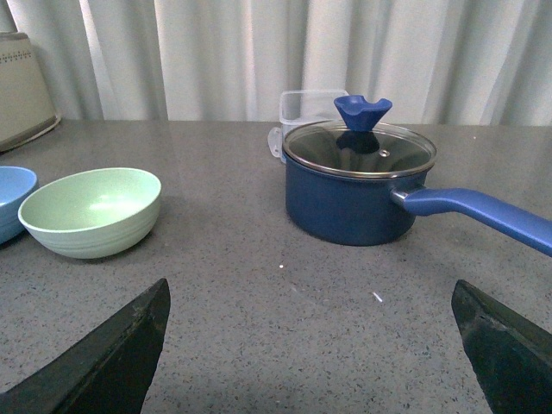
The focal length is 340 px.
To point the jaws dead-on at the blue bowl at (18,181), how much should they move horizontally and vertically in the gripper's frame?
left: 12.5 inches, down: 4.1 inches
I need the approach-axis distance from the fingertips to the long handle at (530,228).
4.9 inches
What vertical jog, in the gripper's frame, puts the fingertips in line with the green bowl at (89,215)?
down: 5.4 inches
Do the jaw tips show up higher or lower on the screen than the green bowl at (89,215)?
lower
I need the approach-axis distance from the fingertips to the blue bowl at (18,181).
11.5 inches
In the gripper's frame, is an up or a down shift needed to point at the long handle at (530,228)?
down
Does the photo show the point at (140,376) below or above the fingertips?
below
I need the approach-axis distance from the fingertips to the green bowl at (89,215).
10.7 inches
